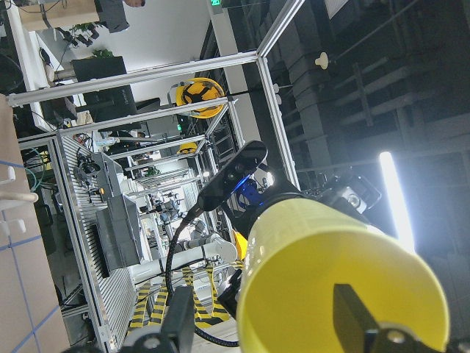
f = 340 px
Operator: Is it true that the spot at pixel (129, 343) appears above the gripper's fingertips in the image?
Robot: No.
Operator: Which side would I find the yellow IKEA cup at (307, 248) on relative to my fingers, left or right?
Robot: Going by the photo, right.
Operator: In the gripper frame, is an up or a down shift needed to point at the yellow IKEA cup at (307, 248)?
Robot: Move up.
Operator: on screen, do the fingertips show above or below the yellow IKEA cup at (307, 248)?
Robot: In the 2D image, the fingertips are below the yellow IKEA cup at (307, 248).
